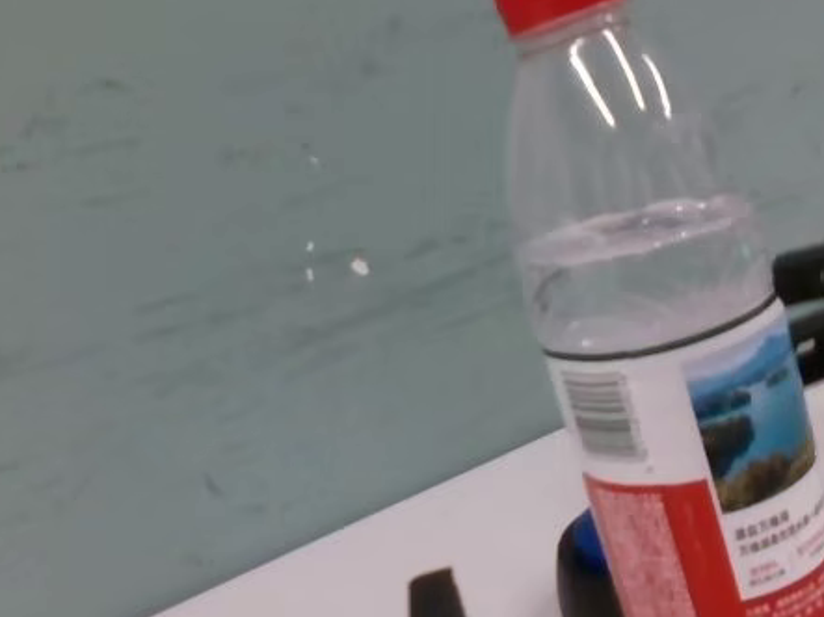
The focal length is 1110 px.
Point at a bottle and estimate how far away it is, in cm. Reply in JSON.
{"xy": [674, 341], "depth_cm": 27.6}
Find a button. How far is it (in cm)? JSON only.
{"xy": [586, 575], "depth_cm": 39.5}
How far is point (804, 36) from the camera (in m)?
0.665
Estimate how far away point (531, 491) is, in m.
0.560
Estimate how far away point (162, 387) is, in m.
0.535
